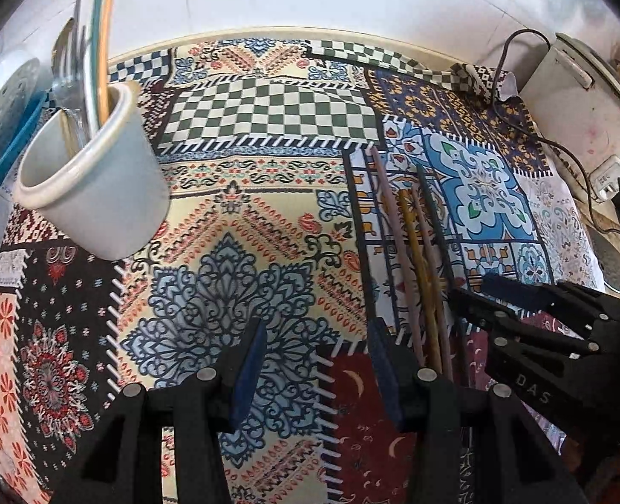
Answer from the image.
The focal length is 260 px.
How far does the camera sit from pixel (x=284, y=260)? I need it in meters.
Approx. 0.167 m.
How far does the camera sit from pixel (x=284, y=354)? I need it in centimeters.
Approx. 14.4 cm.
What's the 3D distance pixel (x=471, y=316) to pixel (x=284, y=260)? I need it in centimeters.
Approx. 12.4 cm.
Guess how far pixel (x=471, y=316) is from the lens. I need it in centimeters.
Approx. 13.5 cm.
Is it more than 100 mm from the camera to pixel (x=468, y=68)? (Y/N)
Y.
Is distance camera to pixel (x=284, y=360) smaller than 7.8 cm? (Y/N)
N.
